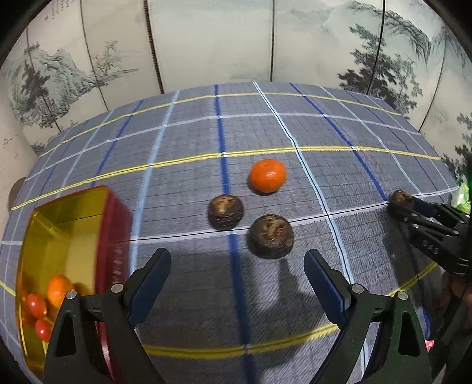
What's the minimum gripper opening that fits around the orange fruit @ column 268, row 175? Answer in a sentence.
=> A grasp on the orange fruit @ column 268, row 175 requires a jaw opening of about 0.038 metres.
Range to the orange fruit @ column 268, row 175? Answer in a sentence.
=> The estimated depth of the orange fruit @ column 268, row 175 from the camera is 0.176 metres.
